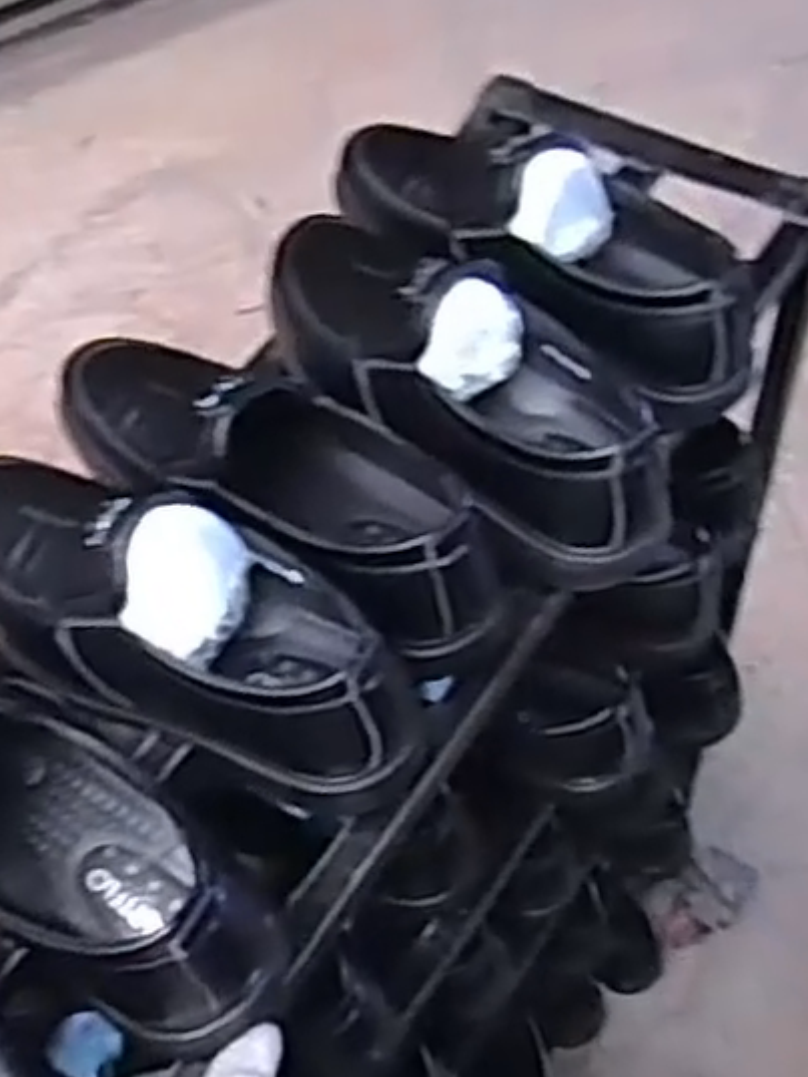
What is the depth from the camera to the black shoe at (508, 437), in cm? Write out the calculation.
Edge pixels: (287, 227), (664, 544)
Real size parallel to the image plane ≈ 24.2 cm
Size in pixels = sqrt((664 - 287)^2 + (544 - 227)^2) = 493 px
Focal length ≈ 1350 px
Depth = focal length * real size / size in pixels = 1350 * 24.2 / 493 = 66.3 cm
